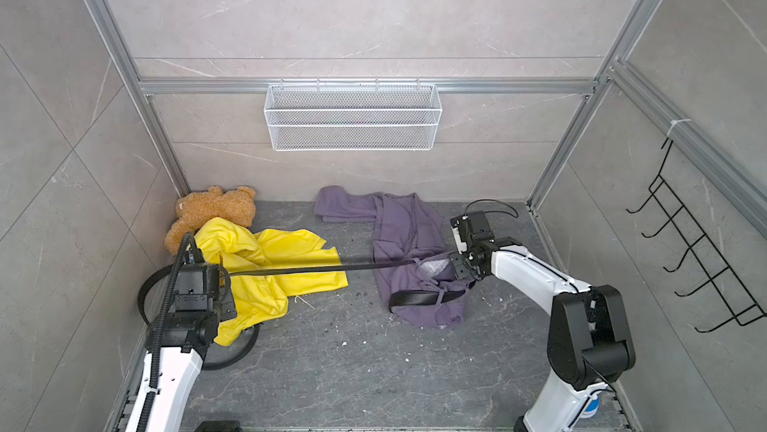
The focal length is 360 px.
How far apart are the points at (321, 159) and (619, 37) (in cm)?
81.0
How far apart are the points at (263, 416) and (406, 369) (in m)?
0.349
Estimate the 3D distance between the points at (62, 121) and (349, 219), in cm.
75.3
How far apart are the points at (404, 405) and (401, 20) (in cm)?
88.4
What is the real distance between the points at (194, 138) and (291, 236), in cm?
40.9
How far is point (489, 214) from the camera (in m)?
1.208
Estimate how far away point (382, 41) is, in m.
0.857
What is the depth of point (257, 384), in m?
0.854
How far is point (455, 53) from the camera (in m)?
0.888
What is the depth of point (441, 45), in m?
0.865
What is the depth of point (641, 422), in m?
0.839
